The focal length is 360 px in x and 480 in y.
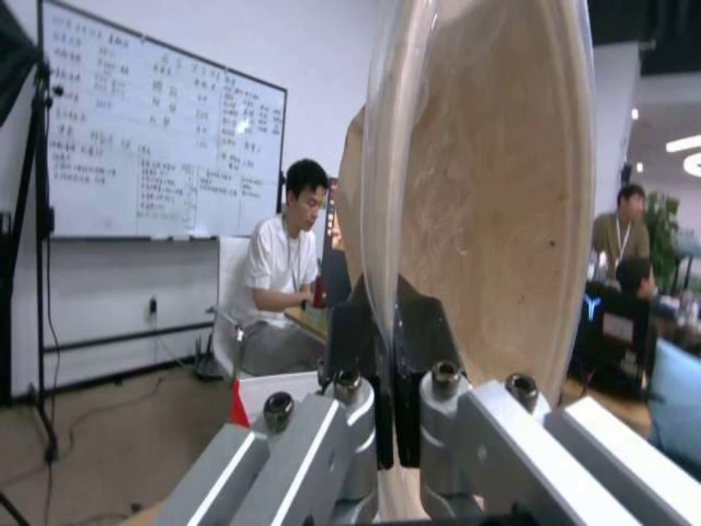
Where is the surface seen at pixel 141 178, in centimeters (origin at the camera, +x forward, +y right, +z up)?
(201.6, -120.2, 37.4)

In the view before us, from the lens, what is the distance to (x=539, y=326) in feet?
0.583

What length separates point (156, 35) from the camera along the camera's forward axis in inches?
79.39

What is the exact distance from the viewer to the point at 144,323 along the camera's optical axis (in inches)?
89.98

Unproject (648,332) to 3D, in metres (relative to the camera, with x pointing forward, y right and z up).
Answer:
(1.113, 0.951, -0.160)

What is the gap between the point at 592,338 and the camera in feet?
4.061

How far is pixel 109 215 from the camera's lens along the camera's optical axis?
193.0 centimetres

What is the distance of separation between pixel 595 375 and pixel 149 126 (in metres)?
2.342

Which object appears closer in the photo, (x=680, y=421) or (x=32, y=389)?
(x=680, y=421)

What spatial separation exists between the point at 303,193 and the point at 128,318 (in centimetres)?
138.9

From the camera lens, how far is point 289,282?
1.755 metres

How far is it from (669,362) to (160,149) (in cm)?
277.4

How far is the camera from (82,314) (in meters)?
2.028

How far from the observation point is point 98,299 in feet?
6.814

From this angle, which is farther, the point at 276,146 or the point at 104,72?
the point at 276,146

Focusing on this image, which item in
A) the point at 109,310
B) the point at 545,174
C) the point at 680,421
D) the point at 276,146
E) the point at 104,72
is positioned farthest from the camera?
the point at 276,146

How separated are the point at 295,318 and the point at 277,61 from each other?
175.1cm

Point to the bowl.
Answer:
[504, 197]
